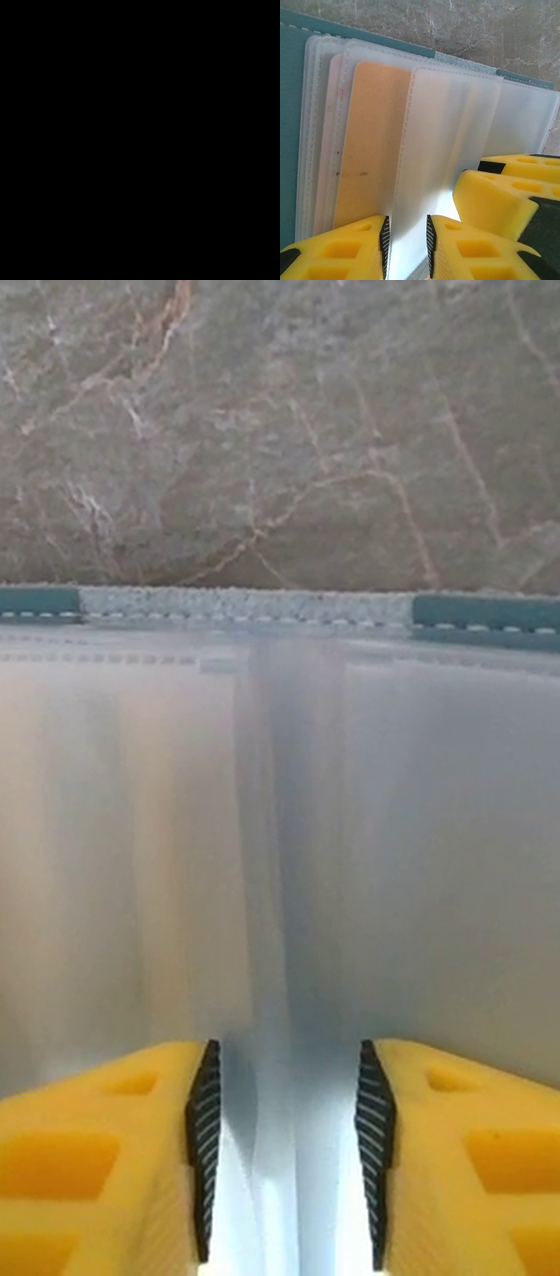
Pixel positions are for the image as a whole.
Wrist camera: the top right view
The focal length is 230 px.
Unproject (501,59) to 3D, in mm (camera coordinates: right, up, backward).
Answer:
(41, 41, -120)

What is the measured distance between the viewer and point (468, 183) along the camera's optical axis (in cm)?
10.3

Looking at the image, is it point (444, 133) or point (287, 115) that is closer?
point (287, 115)

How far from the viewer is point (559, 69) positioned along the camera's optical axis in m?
0.159

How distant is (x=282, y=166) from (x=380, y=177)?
33mm

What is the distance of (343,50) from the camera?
6.6cm

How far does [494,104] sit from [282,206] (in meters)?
0.102

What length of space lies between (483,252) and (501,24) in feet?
0.328

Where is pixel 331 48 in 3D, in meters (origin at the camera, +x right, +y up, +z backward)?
(-0.025, 0.026, -0.064)

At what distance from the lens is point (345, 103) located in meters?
0.068

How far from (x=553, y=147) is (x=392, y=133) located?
166 millimetres

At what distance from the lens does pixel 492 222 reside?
0.085m

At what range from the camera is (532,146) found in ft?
0.510

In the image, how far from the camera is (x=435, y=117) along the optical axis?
9.3 centimetres

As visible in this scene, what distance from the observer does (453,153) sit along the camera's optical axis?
0.351 ft

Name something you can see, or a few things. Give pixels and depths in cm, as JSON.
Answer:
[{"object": "brown card", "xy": [370, 146], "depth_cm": 7.8}]

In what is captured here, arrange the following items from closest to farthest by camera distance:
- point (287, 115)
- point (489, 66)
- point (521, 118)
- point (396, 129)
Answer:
1. point (287, 115)
2. point (396, 129)
3. point (489, 66)
4. point (521, 118)

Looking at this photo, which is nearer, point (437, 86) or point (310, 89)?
point (310, 89)
